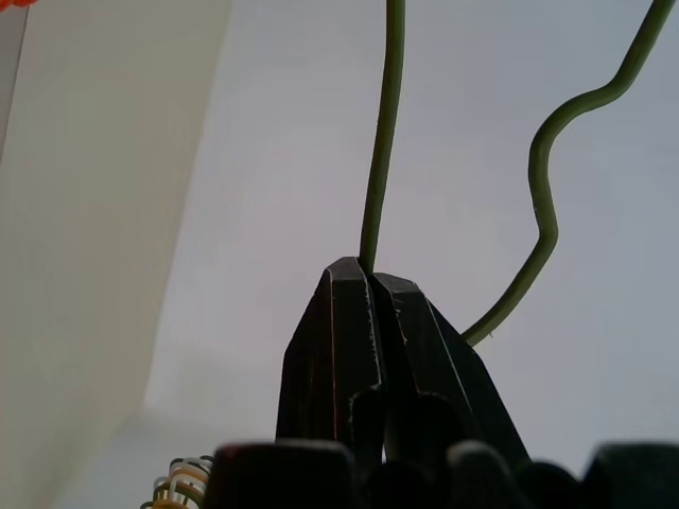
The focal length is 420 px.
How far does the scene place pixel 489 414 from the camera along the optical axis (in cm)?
6.0

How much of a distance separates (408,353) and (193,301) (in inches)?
21.76

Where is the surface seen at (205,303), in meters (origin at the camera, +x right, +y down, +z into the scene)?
(-0.177, 0.069, 0.576)

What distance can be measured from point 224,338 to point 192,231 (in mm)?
152

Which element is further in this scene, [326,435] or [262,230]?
[262,230]

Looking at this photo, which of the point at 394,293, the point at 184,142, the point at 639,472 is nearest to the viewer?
the point at 639,472

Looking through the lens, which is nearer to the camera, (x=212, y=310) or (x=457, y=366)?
(x=457, y=366)

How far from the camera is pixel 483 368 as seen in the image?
0.066 meters

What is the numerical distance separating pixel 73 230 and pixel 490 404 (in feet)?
1.283

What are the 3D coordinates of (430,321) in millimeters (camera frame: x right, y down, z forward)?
(16, 11, 70)

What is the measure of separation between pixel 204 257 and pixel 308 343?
1.735 feet

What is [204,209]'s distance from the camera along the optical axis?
56.2 cm

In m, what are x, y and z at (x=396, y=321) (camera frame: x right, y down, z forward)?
(0.010, 0.011, 0.069)

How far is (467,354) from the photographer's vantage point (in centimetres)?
6.7

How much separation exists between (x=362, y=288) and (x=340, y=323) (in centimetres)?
1.0

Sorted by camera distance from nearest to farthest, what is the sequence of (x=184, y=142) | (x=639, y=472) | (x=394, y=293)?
(x=639, y=472), (x=394, y=293), (x=184, y=142)

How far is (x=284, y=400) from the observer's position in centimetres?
6.3

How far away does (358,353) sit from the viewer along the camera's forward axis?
6.4 centimetres

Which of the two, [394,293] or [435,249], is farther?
[435,249]

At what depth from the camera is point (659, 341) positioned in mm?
589

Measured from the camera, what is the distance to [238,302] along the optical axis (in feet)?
1.890

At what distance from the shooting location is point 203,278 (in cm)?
57.2

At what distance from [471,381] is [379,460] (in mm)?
19
